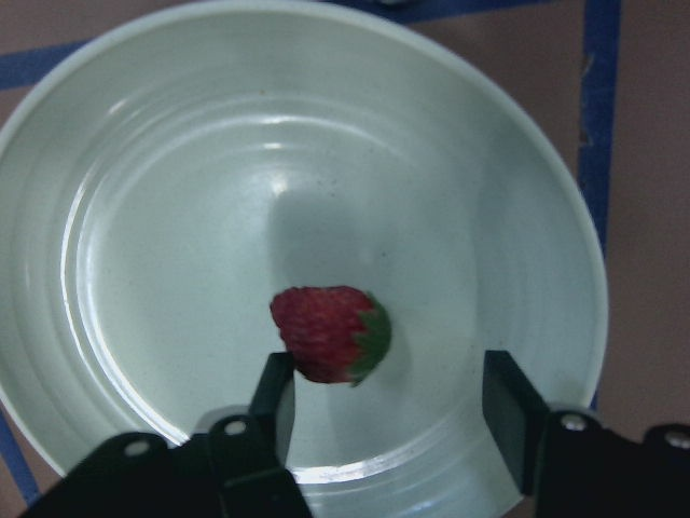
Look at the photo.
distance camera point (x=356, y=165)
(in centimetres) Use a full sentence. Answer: The distance between the lens and point (x=356, y=165) is 15.2 cm.
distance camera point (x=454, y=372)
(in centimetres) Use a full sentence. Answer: The distance between the lens and point (x=454, y=372) is 17.7 cm.
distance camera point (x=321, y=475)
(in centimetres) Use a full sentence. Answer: The distance between the lens and point (x=321, y=475) is 19.9 cm.
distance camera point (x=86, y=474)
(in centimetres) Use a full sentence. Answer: The distance between the lens and point (x=86, y=474) is 9.2 cm.
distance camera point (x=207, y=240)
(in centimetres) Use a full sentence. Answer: The distance between the lens and point (x=207, y=240) is 16.5 cm.
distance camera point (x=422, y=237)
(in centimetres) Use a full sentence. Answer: The distance between the lens and point (x=422, y=237) is 16.0 cm.
